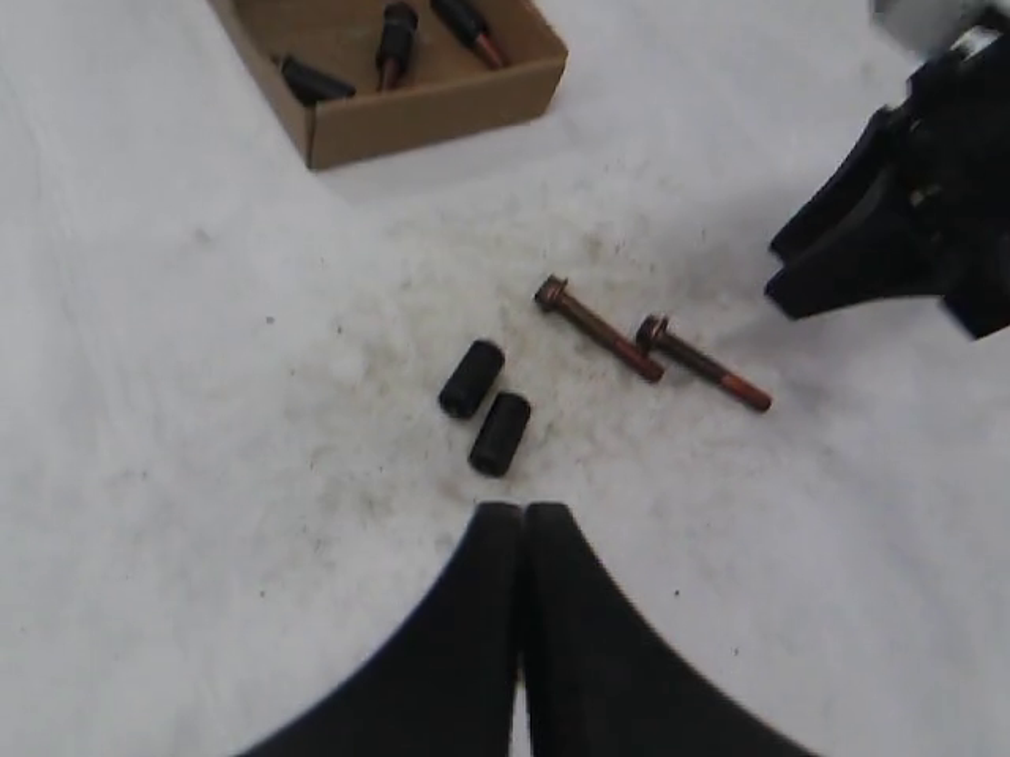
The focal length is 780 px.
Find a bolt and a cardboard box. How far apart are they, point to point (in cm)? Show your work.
Bolt: at (553, 298), depth ~ 38.0 cm
Cardboard box: at (450, 98), depth ~ 40.7 cm
Difference in the image plane ~ 11.8 cm
Depth difference = 40.7 - 38.0 = 2.7 cm
Straight-line distance = sqrt(difference in the image plane**2 + depth difference**2) = sqrt(11.8**2 + 2.7**2) = 12.1 cm
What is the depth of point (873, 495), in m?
0.380
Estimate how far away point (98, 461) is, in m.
0.296
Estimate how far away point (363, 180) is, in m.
0.405
